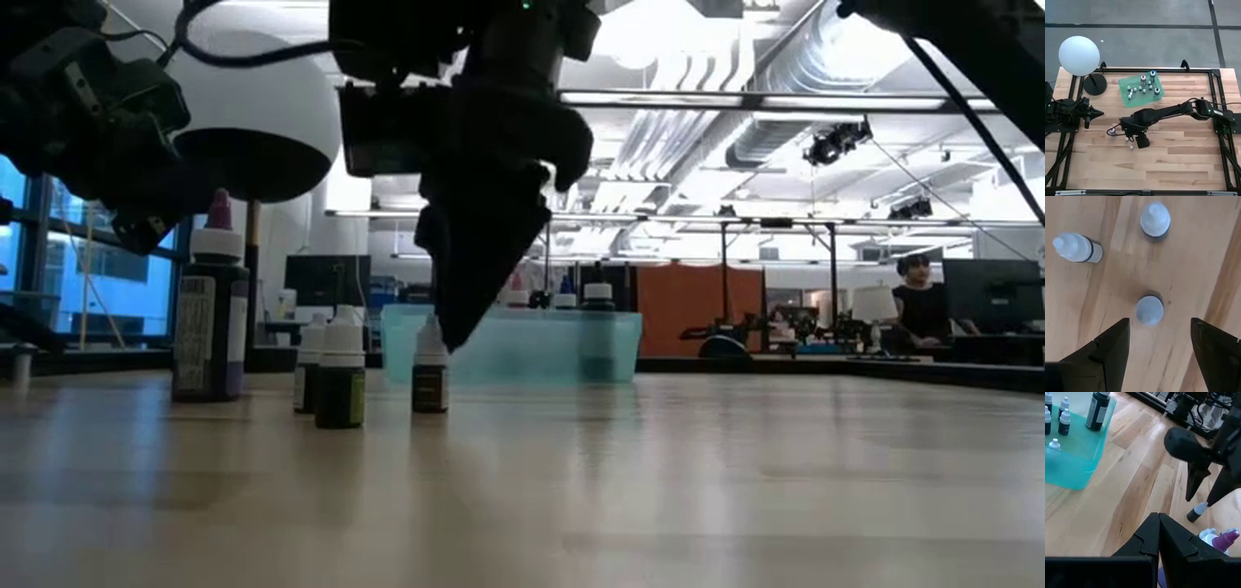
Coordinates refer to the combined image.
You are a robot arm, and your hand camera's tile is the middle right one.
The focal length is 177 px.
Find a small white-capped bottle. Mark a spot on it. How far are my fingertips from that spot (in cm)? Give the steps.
Where the fingertips would meet: pixel (1161, 325), depth ~ 10.9 cm
Small white-capped bottle: pixel (1149, 310), depth ~ 10.8 cm
Ahead = object depth - fingertip depth = 10.8 - 10.9 = -0.1 cm
Right of the fingertips ~ -0.8 cm
Down from the fingertips ~ -0.9 cm
Distance = sqrt(ahead**2 + right**2 + down**2) = sqrt((-0.1)**2 + (-0.8)**2 + (-0.9)**2) = 1.2 cm
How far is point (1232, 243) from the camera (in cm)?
13.1
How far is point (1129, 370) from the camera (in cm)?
15.2
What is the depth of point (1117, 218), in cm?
13.5
